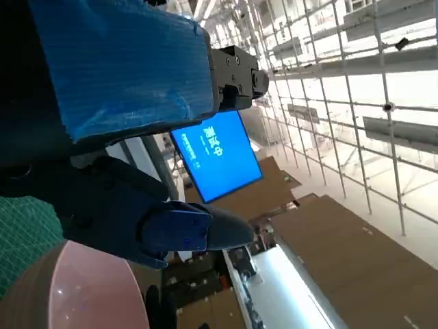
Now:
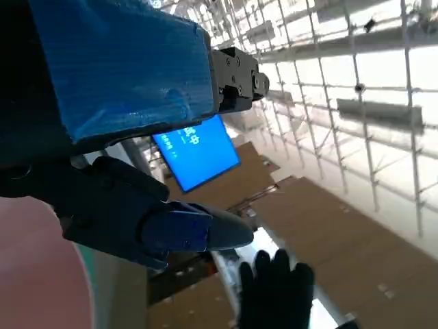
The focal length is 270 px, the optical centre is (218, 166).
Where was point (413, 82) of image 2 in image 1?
out of view
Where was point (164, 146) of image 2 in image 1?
[188, 156]
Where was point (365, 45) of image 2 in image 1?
[396, 64]
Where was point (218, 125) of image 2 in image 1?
[242, 138]
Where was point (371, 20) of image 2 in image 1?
[404, 39]
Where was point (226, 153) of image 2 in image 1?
[248, 166]
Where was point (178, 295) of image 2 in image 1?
[191, 306]
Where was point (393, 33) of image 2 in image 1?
[426, 52]
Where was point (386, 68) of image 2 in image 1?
[418, 88]
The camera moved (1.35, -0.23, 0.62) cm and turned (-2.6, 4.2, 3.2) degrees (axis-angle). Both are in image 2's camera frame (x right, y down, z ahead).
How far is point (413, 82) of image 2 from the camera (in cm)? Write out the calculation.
Same point in image 1: out of view, so can't triangulate
Depth by eye ≈ 250.4 cm
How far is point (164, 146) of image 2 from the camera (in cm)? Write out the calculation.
Same point in image 1: (188, 156)
Lens distortion: small
Without the rotation = (188, 156) rotated by (2.6, -4.2, -3.2) degrees = (167, 146)
Disparity in x = 167 - 164 = 3 px, too small to triangulate
Depth by eye ≈ 131.0 cm
